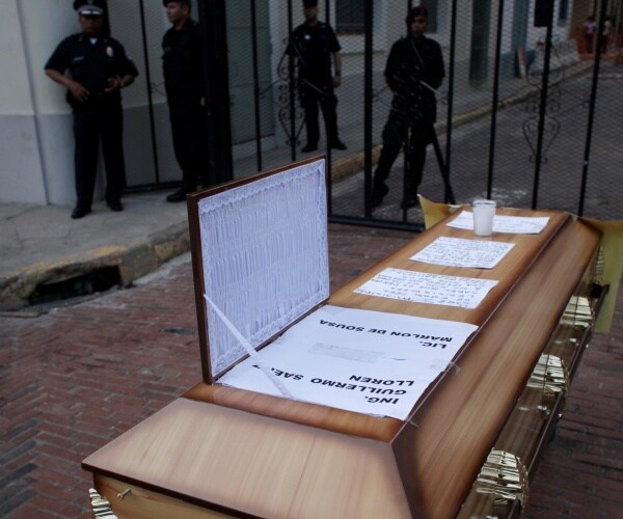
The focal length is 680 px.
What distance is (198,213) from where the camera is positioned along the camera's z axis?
1299mm

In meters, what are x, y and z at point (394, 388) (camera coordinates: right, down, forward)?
(0.16, 0.26, 1.35)

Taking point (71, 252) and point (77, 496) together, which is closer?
point (77, 496)

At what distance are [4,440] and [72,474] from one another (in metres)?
0.47

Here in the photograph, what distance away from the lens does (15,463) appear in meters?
2.84

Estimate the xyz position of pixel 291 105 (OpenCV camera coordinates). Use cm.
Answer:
(-17, -133, 583)

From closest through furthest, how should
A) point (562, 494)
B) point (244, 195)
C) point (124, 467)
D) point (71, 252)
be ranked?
1. point (124, 467)
2. point (244, 195)
3. point (562, 494)
4. point (71, 252)

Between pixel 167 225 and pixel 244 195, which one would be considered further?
pixel 167 225

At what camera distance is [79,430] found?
3072 millimetres

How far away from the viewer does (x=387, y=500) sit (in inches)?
42.4

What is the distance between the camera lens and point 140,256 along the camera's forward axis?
16.8 feet

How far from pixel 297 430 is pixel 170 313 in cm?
329

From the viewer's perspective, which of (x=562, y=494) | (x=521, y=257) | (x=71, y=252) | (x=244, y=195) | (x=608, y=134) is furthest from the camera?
(x=608, y=134)

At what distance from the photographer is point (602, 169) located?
8.25m

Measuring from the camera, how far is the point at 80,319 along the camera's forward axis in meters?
4.37

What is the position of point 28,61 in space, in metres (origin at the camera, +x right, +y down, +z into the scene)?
(-2.50, -1.75, 5.96)

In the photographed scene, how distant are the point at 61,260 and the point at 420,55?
10.5 feet

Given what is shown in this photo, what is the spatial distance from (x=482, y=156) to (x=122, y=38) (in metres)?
5.06

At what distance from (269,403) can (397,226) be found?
4.48 meters

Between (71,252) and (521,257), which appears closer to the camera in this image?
(521,257)

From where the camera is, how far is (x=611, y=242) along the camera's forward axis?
2693mm

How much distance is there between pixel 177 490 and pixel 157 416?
20 cm

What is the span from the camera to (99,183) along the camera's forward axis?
21.3ft
